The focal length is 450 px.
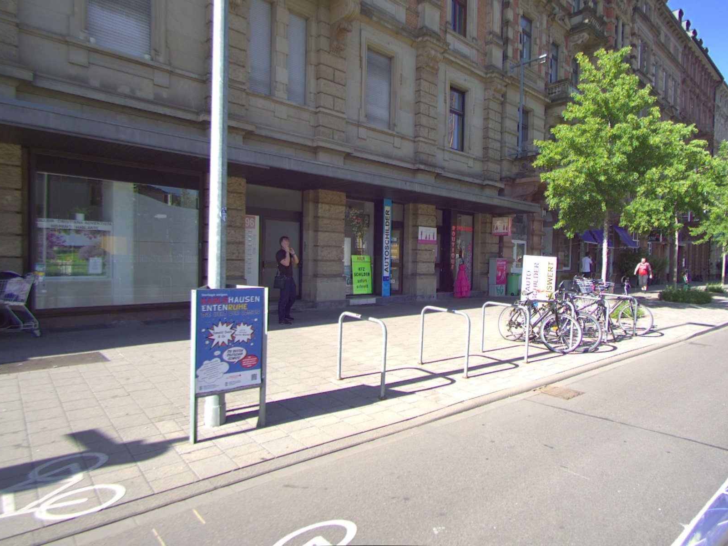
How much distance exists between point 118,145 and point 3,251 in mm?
2555

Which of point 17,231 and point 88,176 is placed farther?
point 88,176

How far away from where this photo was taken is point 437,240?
52.3ft

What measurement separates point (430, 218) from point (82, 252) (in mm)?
9915

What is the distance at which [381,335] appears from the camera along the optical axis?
8515mm

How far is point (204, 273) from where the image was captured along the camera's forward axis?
1017 centimetres

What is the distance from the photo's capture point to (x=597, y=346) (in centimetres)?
791

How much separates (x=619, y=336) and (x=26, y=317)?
35.4 ft

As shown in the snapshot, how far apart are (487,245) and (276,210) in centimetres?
895

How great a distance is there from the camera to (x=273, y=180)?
437 inches

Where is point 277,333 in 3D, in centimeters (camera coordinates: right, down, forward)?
(-159, 107, 839)

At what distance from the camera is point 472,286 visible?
57.1 ft

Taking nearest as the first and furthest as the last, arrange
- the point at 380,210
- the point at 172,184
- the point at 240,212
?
1. the point at 172,184
2. the point at 240,212
3. the point at 380,210

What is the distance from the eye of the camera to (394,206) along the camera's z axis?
14619mm

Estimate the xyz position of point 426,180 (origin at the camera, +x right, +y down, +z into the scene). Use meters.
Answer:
(2.07, -2.92, 14.83)

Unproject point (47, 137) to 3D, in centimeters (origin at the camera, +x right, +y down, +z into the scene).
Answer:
(-515, -212, 746)

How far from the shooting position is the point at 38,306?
811cm

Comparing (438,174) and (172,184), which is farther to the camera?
(438,174)

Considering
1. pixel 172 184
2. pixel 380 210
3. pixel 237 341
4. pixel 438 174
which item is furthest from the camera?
pixel 438 174

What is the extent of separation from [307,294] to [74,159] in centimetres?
597

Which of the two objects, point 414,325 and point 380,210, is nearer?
point 414,325

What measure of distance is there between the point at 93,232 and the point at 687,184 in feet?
65.2

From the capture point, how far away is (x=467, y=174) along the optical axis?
16.3 meters
